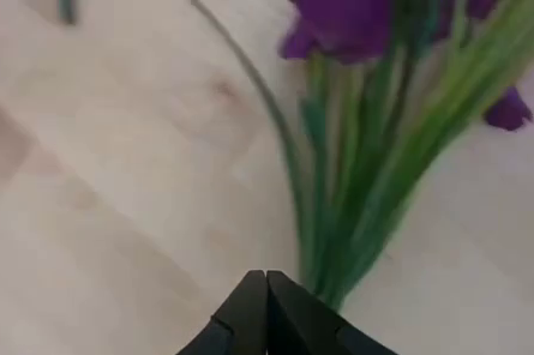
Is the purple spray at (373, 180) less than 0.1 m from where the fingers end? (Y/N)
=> Y
